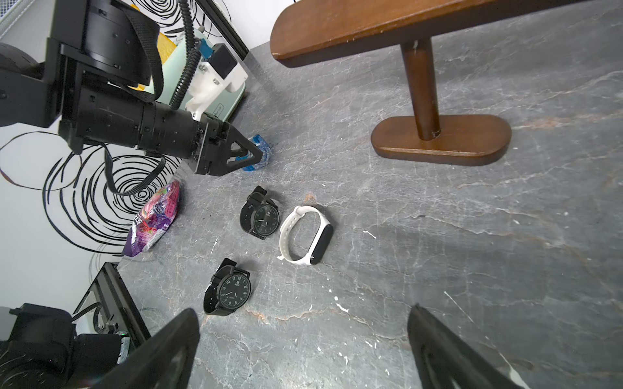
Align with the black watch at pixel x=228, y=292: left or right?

Left.

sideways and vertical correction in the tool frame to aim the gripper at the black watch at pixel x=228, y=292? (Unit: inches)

3.7 in left, 5.0 in down.

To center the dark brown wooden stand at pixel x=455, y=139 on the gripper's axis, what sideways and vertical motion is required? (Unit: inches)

5.6 in right, 1.5 in up.

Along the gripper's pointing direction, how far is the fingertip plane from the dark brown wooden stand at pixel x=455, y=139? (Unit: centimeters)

14.7 cm.

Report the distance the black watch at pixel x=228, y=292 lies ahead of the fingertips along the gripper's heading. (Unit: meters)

0.120 m.

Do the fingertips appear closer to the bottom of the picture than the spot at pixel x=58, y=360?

No.

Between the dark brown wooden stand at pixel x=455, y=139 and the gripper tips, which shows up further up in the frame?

The dark brown wooden stand at pixel x=455, y=139.

